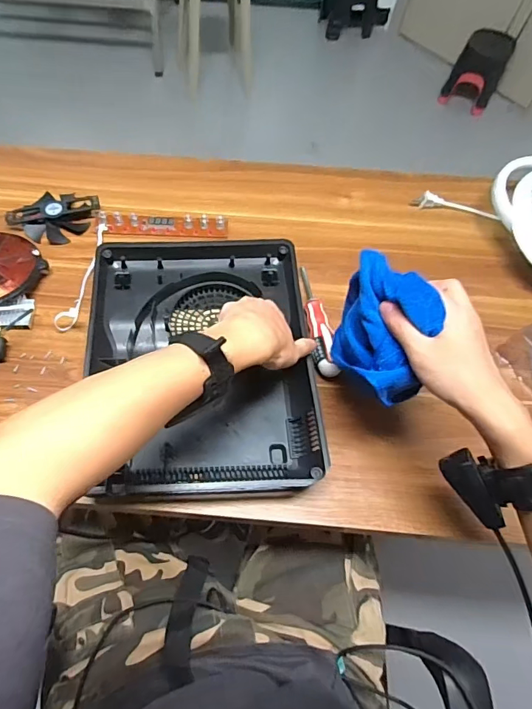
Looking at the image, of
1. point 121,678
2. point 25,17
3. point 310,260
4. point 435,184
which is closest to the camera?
point 121,678

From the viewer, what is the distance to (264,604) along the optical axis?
62.8cm

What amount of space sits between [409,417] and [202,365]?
320 millimetres

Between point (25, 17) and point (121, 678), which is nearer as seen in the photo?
point (121, 678)

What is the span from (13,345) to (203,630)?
1.474 ft

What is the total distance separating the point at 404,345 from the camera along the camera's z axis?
43.3cm

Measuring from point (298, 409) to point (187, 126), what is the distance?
2209 millimetres

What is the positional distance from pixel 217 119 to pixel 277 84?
13.05 inches

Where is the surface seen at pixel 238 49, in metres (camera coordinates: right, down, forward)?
(-0.148, -1.460, 2.208)

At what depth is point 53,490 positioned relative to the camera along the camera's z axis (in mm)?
257

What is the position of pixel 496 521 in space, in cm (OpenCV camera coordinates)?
(20.8, 15.5, 44.3)

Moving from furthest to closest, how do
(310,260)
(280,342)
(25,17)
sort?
(25,17) → (310,260) → (280,342)

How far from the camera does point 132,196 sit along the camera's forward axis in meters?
0.736

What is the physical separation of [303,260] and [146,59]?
2096 millimetres

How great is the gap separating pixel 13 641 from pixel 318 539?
21.32 inches

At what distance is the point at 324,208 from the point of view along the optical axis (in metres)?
0.784

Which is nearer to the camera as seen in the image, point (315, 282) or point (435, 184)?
point (315, 282)

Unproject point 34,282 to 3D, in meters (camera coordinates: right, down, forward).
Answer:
(-0.335, -0.104, 0.616)

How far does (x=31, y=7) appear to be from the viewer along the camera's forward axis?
206.9cm

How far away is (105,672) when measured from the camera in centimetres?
52.8

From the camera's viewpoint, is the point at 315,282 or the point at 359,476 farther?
the point at 315,282

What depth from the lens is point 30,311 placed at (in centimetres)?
57.7

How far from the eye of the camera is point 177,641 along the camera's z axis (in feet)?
1.777
